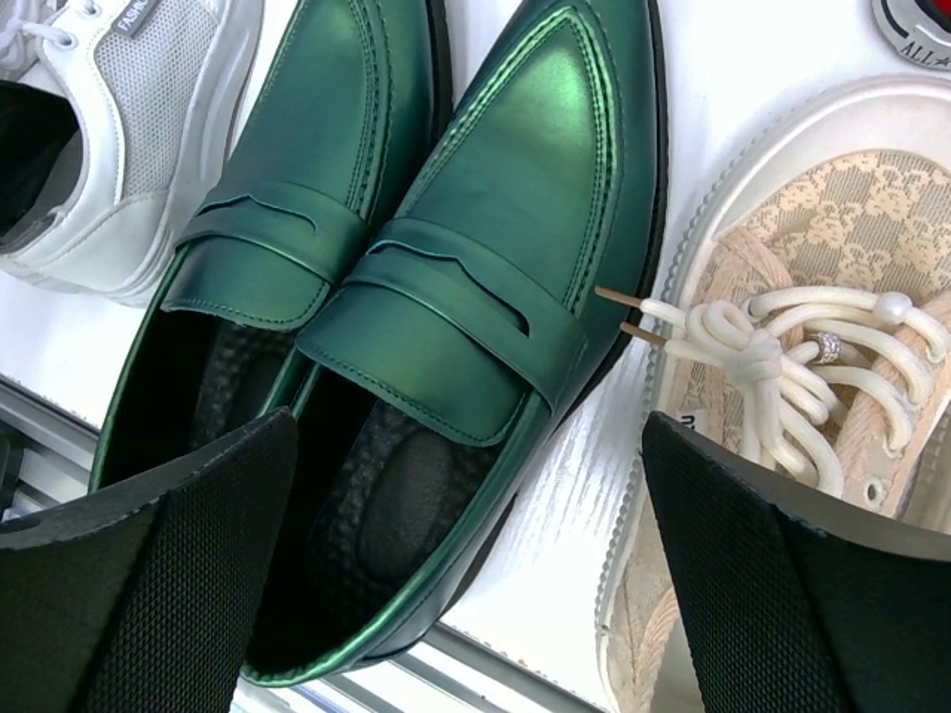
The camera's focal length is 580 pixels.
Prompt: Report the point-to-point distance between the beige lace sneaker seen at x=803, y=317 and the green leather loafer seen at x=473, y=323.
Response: 10.0 cm.

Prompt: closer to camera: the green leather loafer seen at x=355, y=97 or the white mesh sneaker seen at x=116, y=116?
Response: The green leather loafer.

